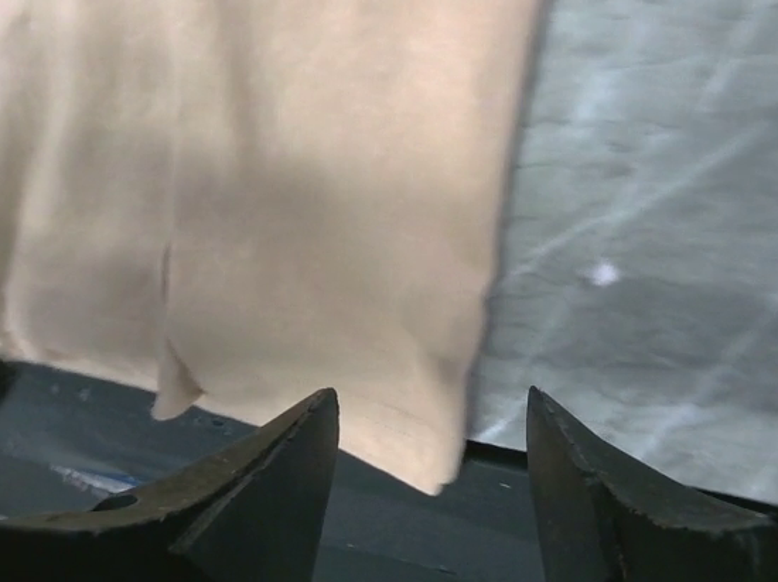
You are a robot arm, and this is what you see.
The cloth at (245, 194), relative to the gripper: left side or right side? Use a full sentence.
To center on the cloth at (245, 194), the arm must translate left.

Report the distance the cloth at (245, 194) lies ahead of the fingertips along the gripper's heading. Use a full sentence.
Measured along the approach axis, the fingertips are short of the cloth at (245, 194) by 0.075 m.

